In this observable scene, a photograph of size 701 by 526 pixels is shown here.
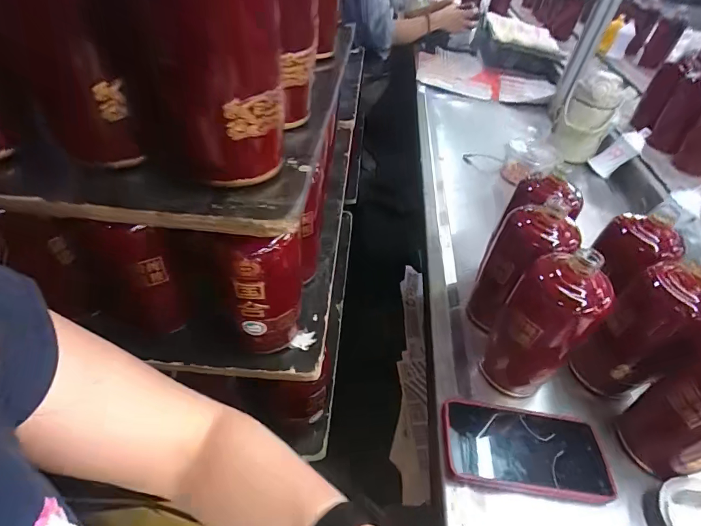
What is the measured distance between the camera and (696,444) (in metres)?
0.378

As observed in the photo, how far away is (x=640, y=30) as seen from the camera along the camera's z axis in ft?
5.381

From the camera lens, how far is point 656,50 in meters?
1.623

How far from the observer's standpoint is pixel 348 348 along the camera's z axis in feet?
4.429

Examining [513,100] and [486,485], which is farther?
[513,100]

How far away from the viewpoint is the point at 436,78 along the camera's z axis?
132.1cm

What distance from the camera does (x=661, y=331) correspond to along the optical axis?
0.410 m

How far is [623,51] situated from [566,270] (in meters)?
1.774

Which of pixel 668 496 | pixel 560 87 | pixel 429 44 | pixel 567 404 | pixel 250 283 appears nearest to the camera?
pixel 250 283

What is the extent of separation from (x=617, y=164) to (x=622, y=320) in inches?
25.45

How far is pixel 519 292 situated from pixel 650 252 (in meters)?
0.183

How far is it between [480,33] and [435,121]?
886 mm

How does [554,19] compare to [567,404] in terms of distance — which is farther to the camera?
[554,19]

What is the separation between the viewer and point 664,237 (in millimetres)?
449

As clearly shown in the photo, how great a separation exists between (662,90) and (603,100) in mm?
284

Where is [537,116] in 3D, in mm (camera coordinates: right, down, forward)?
(532, -417, 1132)

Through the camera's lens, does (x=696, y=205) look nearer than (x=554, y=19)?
Yes

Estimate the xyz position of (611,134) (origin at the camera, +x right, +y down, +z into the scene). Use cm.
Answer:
(65.9, -32.6, 100.5)

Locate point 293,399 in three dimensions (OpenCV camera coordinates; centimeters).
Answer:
(-7.2, 17.3, 50.2)

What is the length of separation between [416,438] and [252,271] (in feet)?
1.552

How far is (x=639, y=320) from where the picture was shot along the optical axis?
16.57 inches

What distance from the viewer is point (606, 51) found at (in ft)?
5.286

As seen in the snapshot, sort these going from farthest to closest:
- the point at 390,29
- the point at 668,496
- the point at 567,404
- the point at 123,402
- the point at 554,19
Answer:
the point at 554,19 → the point at 390,29 → the point at 567,404 → the point at 668,496 → the point at 123,402
